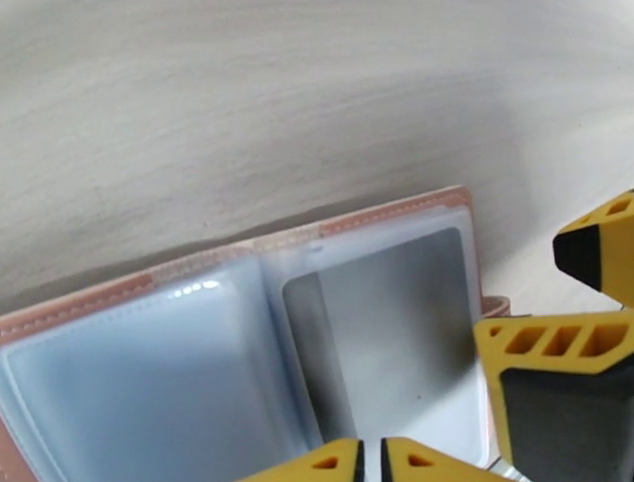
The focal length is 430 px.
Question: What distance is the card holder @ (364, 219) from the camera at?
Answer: Roughly 11.4 cm from the viewpoint.

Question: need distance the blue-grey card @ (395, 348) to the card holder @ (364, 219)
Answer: Close to 3.5 cm.

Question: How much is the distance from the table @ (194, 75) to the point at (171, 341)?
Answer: They're about 6.0 cm apart.

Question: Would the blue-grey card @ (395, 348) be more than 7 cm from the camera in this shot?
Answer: Yep

